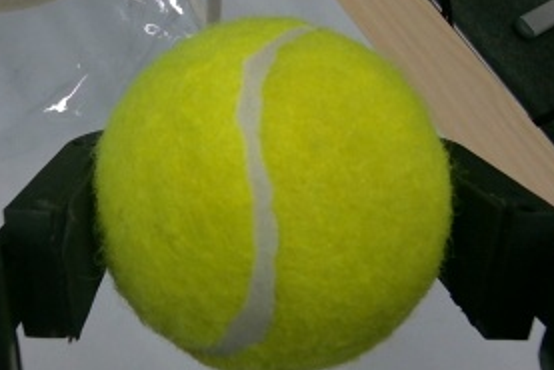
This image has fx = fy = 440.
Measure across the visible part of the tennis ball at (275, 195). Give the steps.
Physical span: about 5.8 cm
Edges: (97, 195), (451, 195)
Span in the image = 451 - 97 = 354 px
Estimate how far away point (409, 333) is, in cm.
28.9
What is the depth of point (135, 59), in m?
0.336
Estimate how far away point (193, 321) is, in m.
0.065
